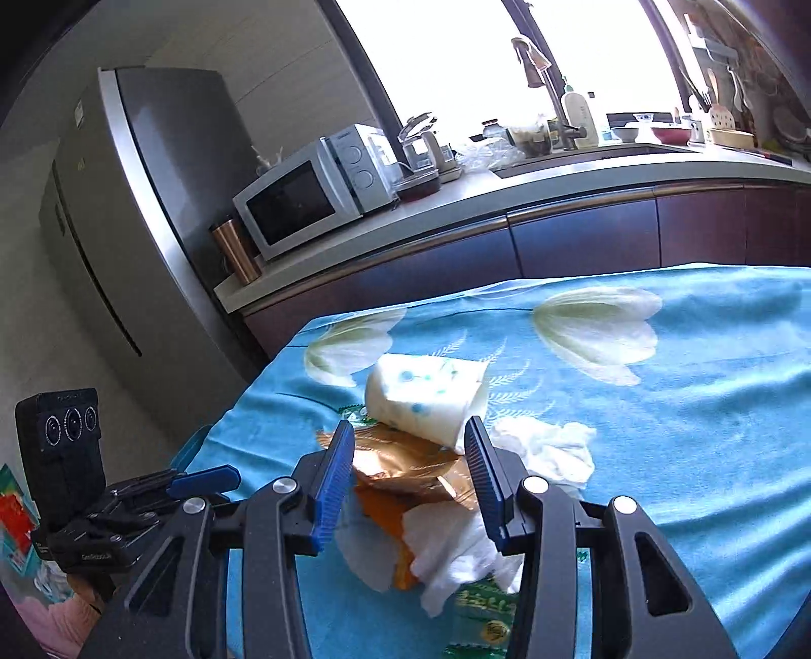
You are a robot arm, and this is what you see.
Pushing the grey fridge at (156, 284) from its left side in the image, would it travel toward the middle or the edge of the photo?
Answer: the middle
If the image were mirrored left to right before planning, on which side, left or right, would the grey fridge at (156, 284) appear?
Answer: right
